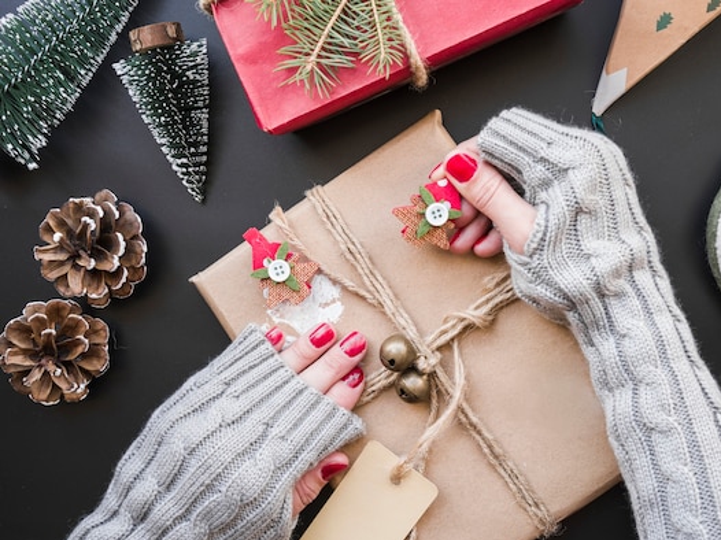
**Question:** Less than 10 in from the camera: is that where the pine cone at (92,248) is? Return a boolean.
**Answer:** False

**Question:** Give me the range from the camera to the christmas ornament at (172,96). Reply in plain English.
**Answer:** Roughly 22.2 in.

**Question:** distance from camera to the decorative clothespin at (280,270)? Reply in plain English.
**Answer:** It's 20.9 in away.

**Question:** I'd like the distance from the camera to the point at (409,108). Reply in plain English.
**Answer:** Roughly 22.8 in.

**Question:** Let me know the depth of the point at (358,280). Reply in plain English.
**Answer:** 21.4 in from the camera.

